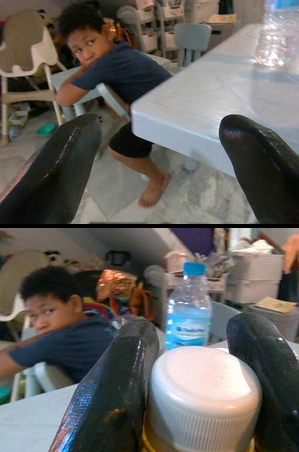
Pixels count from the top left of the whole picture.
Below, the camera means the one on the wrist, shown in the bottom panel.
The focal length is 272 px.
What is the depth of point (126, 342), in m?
0.075
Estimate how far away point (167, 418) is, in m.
0.063
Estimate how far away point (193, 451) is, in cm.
6.1
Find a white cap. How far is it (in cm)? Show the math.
Pixel: (203, 403)
Edges: (147, 408), (257, 415)
Span in the image = sqrt((257 - 147)^2 + (415 - 408)^2) = 110 px
True span ≈ 2.6 cm
Depth = focal length * true span / span in the image = 272 * 2.6 / 110 = 6.4 cm
